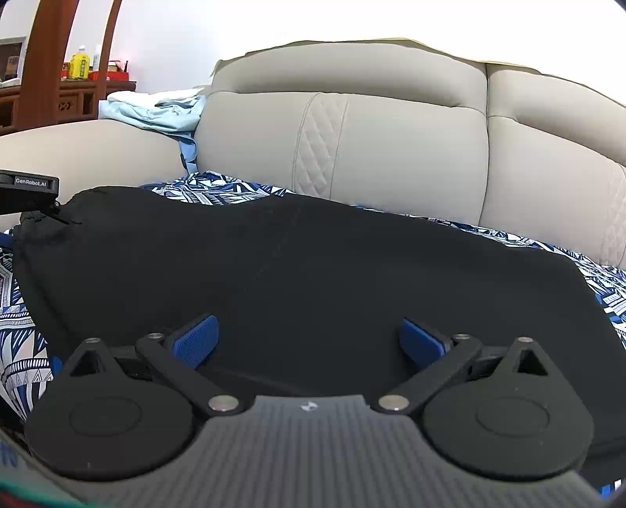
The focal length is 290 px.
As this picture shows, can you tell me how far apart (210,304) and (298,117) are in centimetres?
49.5

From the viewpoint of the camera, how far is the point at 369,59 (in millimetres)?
513

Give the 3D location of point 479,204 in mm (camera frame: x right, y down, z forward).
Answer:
(315, -83, 475)

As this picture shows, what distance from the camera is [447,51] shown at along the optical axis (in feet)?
1.545

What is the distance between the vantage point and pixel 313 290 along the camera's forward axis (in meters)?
0.164

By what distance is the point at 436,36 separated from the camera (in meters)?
0.476

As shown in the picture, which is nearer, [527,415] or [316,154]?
[527,415]

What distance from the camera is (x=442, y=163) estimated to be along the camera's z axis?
47.9 centimetres

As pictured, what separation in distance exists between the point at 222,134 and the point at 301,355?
0.618 m

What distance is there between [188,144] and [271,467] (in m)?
0.715

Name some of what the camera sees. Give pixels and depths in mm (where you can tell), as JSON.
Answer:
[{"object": "light blue garment", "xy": [157, 110], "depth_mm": 603}, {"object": "beige sofa backrest", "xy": [391, 149], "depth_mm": 499}, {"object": "blue-and-white patterned cloth", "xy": [24, 313]}]

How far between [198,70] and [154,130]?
581mm

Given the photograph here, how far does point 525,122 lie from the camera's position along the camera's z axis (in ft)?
1.446

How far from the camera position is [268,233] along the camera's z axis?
0.216m

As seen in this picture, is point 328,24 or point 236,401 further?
point 328,24

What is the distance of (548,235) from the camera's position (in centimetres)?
41.8

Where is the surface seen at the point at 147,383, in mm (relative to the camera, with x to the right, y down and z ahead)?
(-40, 33, 57)

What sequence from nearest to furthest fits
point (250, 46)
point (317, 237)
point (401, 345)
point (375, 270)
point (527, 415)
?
point (527, 415) < point (401, 345) < point (375, 270) < point (317, 237) < point (250, 46)
